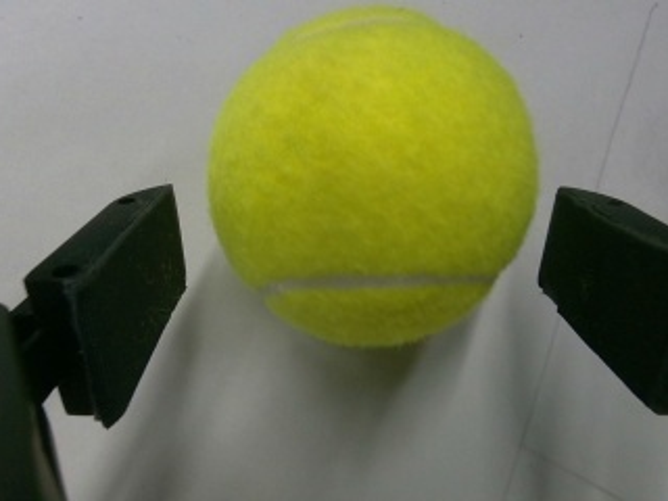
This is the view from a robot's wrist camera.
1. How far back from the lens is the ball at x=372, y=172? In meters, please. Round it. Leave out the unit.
0.07
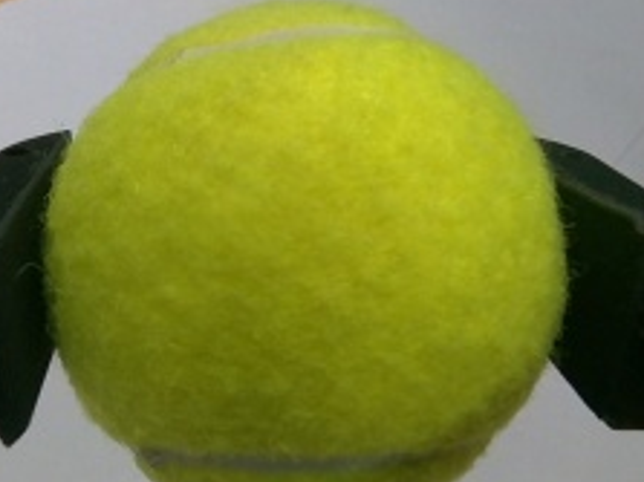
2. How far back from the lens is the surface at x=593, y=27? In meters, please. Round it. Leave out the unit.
0.44
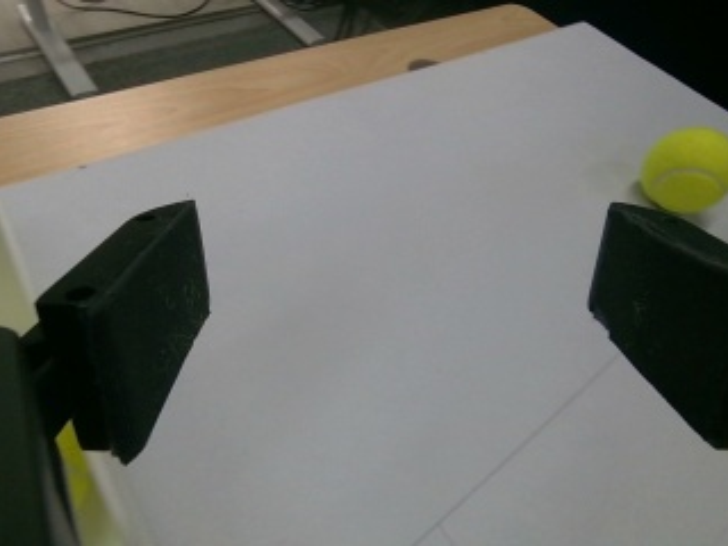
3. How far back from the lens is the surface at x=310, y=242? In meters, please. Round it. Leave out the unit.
0.32
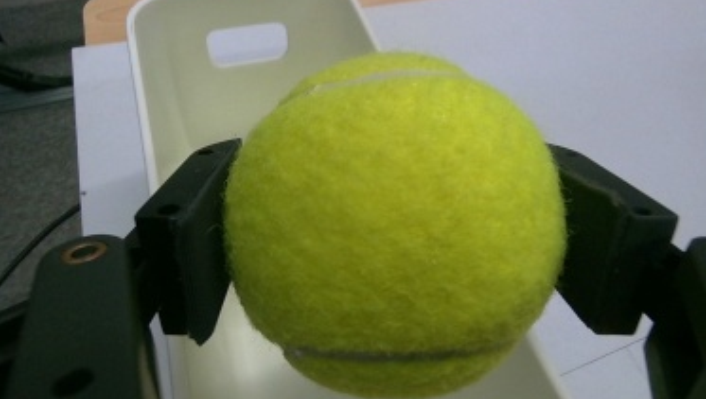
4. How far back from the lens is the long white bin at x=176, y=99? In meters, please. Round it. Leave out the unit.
0.21
